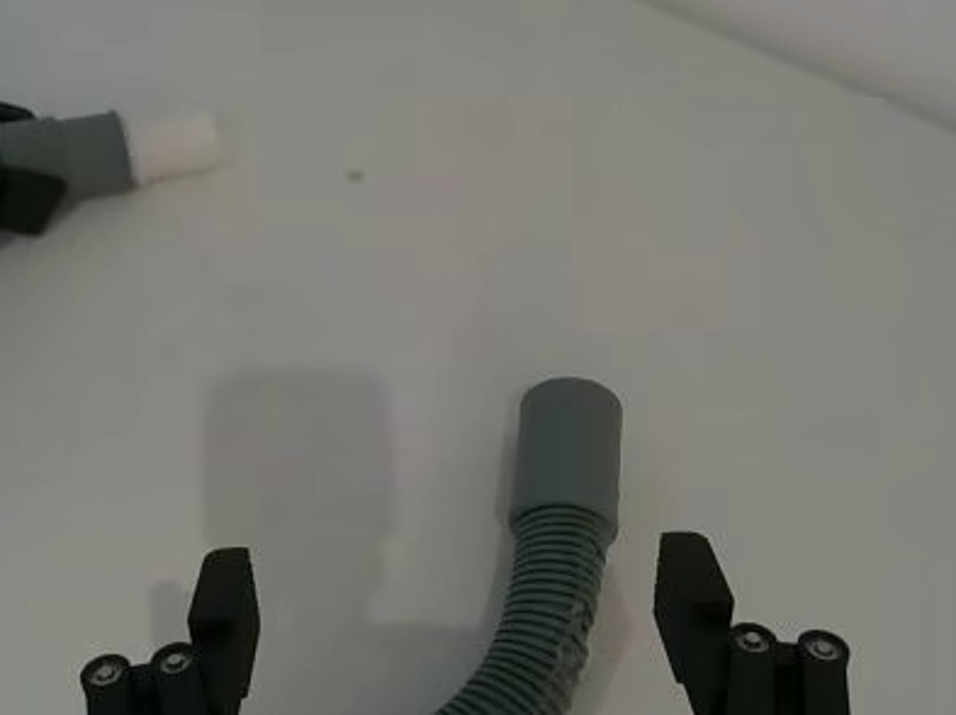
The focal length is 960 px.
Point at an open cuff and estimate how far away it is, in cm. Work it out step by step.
Location: (568, 431)
Opposite edges: (516, 449), (618, 459)
Span in the image = √((618 - 516)² + (459 - 449)²) = 102 px
Actual span ≈ 2.6 cm
Depth = focal length × actual span / span in the image = 960 × 2.6 / 102 = 24.5 cm
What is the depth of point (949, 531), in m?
0.254
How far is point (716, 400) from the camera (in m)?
0.273
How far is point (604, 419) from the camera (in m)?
0.246
